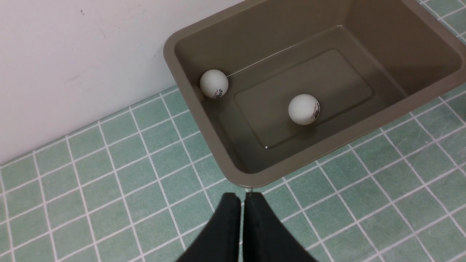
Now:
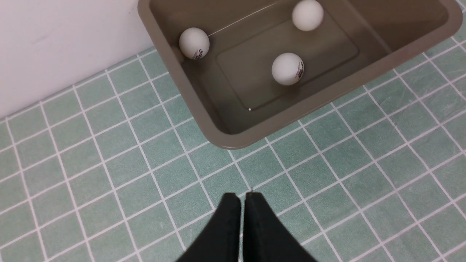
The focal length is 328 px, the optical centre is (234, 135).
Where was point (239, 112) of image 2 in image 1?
[256, 150]
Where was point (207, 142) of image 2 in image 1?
[224, 179]
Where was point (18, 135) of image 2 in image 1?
[44, 168]
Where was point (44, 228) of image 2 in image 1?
[63, 261]
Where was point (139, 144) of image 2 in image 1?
[159, 179]
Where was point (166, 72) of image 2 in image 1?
[187, 110]
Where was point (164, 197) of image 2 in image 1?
[180, 233]
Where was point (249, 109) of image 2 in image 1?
[266, 147]
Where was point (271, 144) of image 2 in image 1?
[287, 182]
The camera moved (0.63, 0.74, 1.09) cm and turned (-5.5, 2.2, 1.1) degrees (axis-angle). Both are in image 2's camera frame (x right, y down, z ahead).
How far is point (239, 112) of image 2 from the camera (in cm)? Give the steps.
Same point in image 1: (256, 150)
Lens distortion: small
Corrected for the turn = (256, 150) rotated by (5.5, -2.2, -1.1) degrees = (243, 118)
Parallax in y = 118 − 112 = 6 px, too small to triangulate
Estimated depth ≈ 42.1 cm
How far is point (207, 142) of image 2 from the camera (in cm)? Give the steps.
Same point in image 1: (224, 179)
Lens distortion: small
Corrected for the turn = (224, 179) rotated by (5.5, -2.2, -1.1) degrees = (212, 148)
Parallax in y = 148 − 142 = 6 px, too small to triangulate
Estimated depth ≈ 40.9 cm
